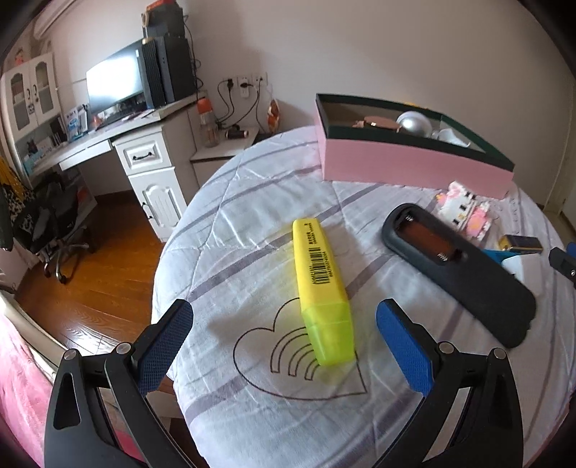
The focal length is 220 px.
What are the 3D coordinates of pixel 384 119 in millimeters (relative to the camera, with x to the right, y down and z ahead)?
(123, -141, 219)

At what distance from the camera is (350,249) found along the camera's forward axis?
15.1 cm

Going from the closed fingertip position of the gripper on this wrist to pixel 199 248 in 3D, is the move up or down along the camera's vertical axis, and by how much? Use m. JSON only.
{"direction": "up", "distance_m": 0.026}

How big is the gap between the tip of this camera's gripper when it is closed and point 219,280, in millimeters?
41

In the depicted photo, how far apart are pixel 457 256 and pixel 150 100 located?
120.0 cm

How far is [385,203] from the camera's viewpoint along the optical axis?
0.618ft

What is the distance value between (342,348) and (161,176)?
1015mm

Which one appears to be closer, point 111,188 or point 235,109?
point 235,109

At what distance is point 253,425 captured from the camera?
0.245 feet

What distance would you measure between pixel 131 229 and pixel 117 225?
200 millimetres

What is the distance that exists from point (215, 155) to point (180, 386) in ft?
3.398

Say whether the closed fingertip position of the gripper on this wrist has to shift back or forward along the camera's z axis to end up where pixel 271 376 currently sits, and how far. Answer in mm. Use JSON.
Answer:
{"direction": "back", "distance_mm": 38}

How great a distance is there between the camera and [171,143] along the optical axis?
80.0cm

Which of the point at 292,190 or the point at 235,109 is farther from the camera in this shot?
the point at 235,109

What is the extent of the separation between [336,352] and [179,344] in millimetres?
76

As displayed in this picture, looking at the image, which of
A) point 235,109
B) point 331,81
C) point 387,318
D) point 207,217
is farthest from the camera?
point 235,109

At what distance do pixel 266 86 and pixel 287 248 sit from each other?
48.36 inches

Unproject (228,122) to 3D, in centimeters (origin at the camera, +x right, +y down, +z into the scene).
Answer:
(-32.3, -68.7, 118.9)

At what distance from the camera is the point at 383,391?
81 millimetres

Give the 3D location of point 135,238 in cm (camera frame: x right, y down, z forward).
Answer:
(-96.3, 1.1, 123.3)

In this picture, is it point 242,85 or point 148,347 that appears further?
point 242,85

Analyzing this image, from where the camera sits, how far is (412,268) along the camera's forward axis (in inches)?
5.29

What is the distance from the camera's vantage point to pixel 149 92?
743 millimetres

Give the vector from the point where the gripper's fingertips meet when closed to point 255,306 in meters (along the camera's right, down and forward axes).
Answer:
(-0.015, 0.005, -0.009)

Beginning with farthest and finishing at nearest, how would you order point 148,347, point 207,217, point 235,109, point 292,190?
point 235,109
point 292,190
point 207,217
point 148,347

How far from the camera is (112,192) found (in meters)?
1.572

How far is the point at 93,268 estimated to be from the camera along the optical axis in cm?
106.4
